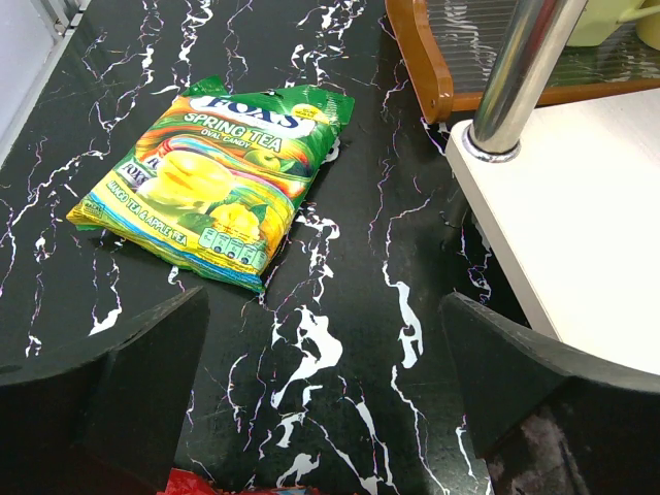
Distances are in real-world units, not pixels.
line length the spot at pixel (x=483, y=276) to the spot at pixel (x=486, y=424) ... 14.7 cm.
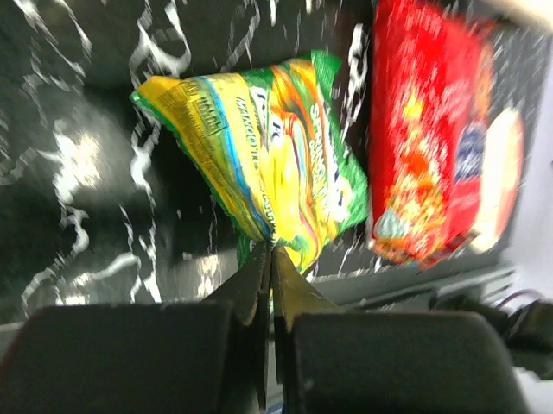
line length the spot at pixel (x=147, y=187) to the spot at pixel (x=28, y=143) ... 5.3 cm.
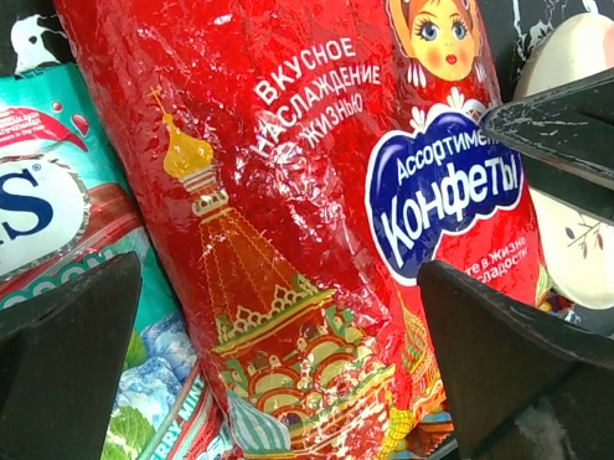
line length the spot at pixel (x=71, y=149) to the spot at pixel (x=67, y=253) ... 3.4 cm.
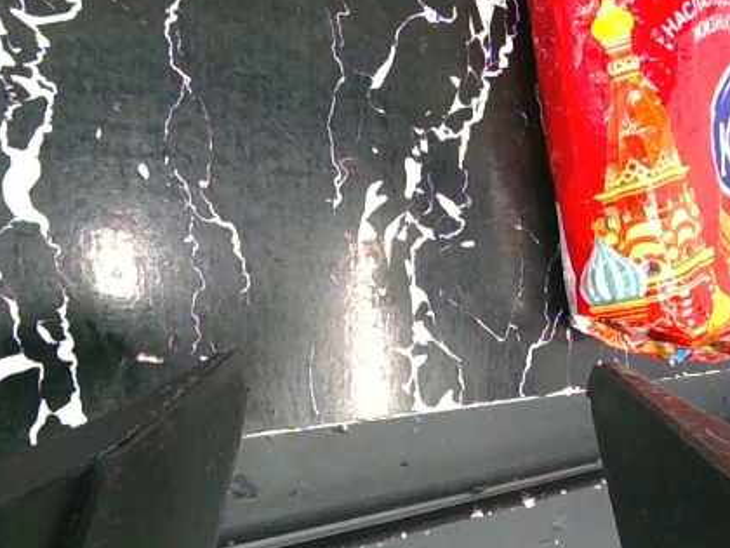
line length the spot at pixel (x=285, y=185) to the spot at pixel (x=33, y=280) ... 7.8 cm.
